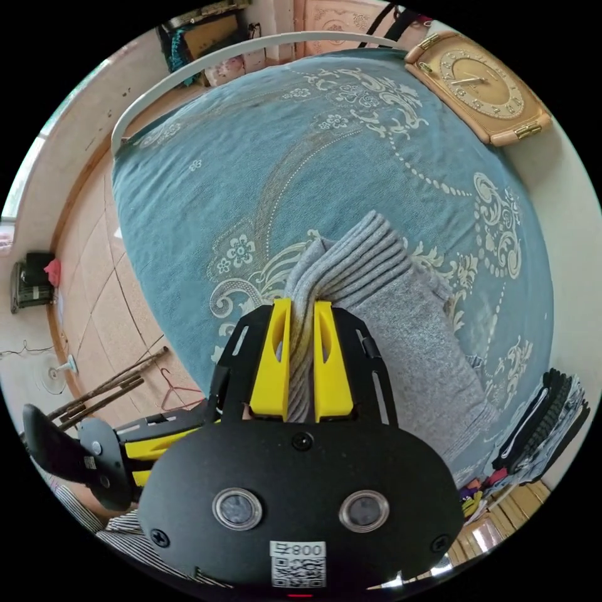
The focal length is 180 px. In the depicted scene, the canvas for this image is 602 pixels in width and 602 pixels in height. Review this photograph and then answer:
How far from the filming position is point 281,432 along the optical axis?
4.6cm

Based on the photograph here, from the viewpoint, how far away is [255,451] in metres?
0.041

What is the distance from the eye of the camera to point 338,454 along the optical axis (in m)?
0.041
